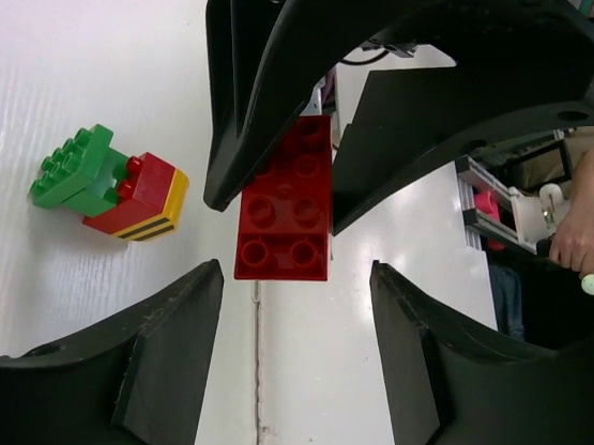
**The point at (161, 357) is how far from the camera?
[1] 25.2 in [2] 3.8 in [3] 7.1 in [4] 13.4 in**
2

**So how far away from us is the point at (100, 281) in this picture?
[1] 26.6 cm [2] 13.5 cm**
1

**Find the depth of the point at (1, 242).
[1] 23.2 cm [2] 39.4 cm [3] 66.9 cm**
1

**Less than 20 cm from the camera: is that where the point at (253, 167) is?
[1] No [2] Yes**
2

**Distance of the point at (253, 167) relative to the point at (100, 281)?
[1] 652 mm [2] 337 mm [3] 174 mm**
3

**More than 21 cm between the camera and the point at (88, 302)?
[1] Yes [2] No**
1

